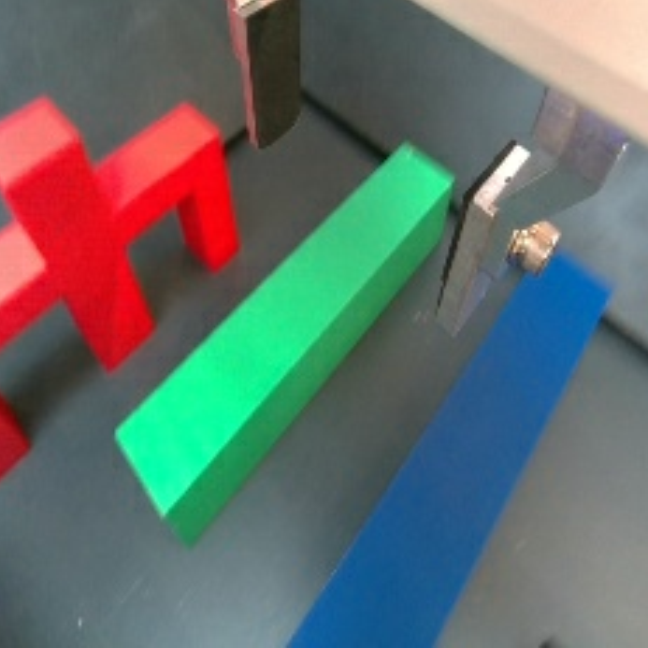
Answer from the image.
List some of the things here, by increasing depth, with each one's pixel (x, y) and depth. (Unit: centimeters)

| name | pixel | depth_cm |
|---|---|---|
| blue rectangular block | [399, 582] | 15.5 |
| green rectangular block | [214, 419] | 18.5 |

